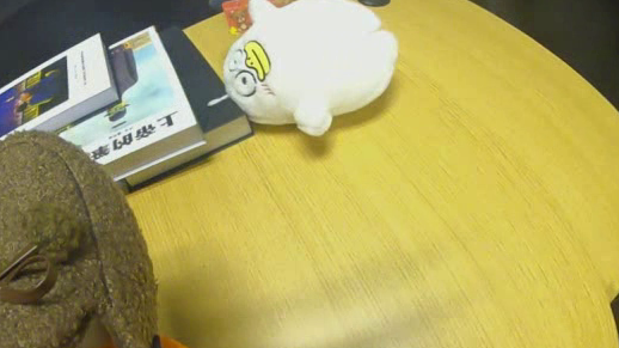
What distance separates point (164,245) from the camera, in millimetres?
It's about 377 millimetres away.
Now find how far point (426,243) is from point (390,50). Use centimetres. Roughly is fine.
My estimate is 22 centimetres.
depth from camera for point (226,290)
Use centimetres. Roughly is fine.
It's roughly 35 centimetres from the lens.
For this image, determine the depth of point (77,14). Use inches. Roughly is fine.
The depth is 22 inches.
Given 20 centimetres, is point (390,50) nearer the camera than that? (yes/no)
no
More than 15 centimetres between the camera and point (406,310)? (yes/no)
yes
